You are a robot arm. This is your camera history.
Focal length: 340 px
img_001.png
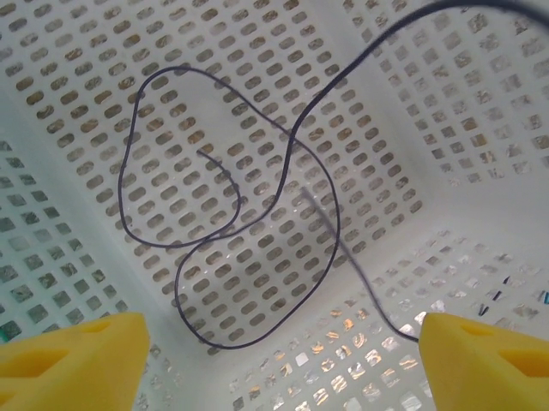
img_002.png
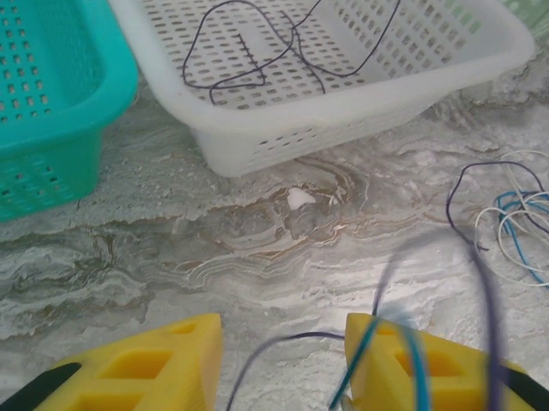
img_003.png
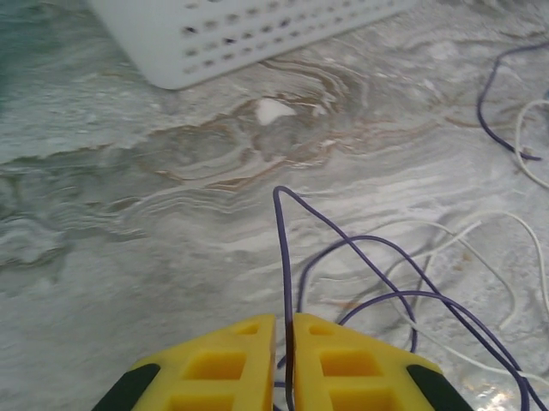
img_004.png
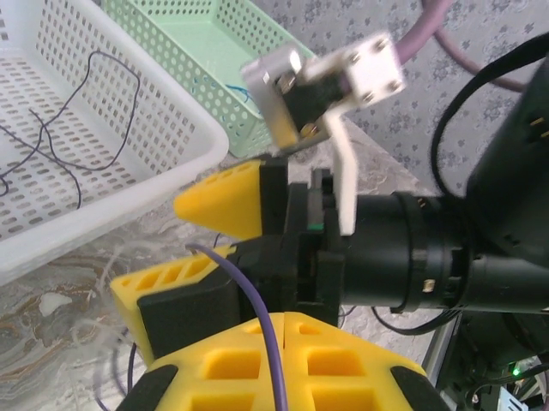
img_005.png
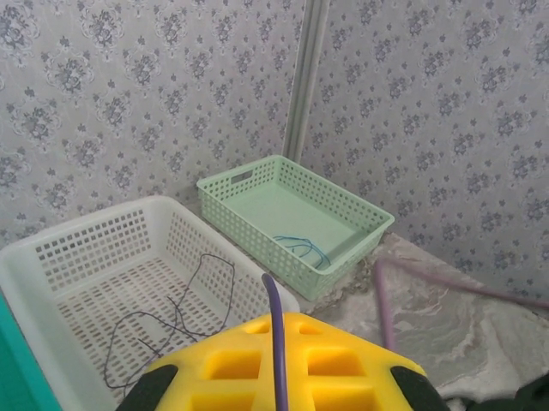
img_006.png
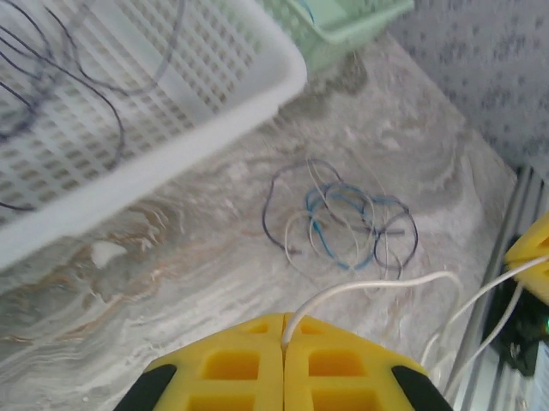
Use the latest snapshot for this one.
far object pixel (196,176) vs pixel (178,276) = pixel (196,176)
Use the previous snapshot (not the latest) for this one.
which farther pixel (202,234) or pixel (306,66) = pixel (306,66)
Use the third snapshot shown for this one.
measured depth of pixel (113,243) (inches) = 6
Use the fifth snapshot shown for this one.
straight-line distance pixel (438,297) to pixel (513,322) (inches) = 5
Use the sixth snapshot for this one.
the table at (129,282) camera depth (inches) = 9
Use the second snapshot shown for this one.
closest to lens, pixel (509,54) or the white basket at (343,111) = white basket at (343,111)
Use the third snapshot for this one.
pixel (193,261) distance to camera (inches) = 6
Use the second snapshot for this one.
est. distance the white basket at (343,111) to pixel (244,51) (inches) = 8
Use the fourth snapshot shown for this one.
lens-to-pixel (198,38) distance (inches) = 24
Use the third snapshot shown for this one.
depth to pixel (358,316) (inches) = 6
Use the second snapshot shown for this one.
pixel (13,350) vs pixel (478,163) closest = pixel (13,350)
